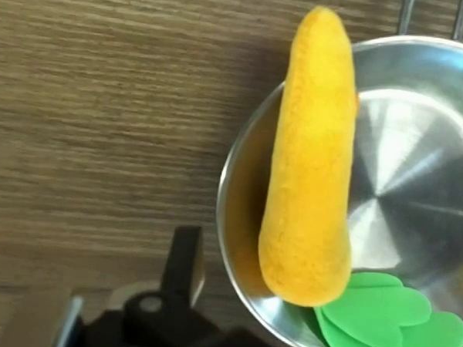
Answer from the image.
Input: I need the length of the orange-yellow carrot-shaped plush toy. In inches, please.
Output: ~4.1 inches.
Input: how wide would u say the orange-yellow carrot-shaped plush toy is
In inches, please.
Output: ~1.1 inches.
